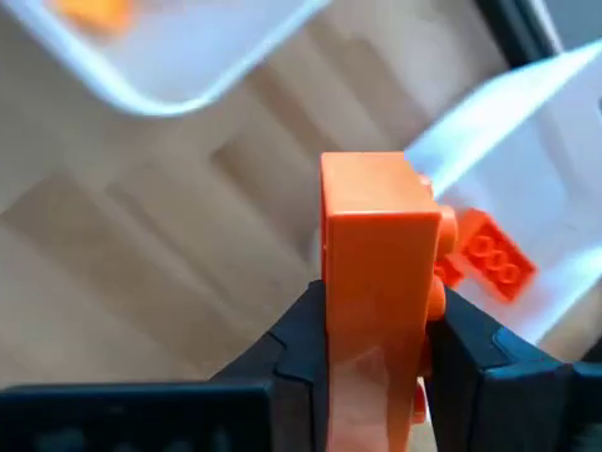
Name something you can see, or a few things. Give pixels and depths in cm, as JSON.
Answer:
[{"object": "red-orange studded plastic brick", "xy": [380, 245], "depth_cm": 6.8}]

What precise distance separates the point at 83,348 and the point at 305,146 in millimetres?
163

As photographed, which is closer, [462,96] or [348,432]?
[348,432]

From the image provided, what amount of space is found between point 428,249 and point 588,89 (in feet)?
0.72

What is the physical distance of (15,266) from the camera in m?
0.21

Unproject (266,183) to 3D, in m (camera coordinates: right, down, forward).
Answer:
(-0.019, -0.024, 0.234)

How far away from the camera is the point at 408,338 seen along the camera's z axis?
0.08 m

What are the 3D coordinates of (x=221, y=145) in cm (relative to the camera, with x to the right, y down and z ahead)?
(-4.2, -4.4, 22.3)

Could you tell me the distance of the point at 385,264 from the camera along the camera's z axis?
0.07m

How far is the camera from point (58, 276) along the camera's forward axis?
216 millimetres

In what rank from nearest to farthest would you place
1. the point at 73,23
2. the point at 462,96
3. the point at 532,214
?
the point at 73,23 → the point at 462,96 → the point at 532,214

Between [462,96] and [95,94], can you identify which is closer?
[95,94]

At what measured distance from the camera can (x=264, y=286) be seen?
24.7cm

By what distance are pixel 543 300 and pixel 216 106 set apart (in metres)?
0.23

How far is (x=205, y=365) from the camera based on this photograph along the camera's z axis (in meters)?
0.25

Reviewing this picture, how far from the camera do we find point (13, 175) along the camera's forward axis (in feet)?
0.66

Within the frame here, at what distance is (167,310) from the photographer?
0.23m

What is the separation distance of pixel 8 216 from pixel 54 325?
0.196 feet
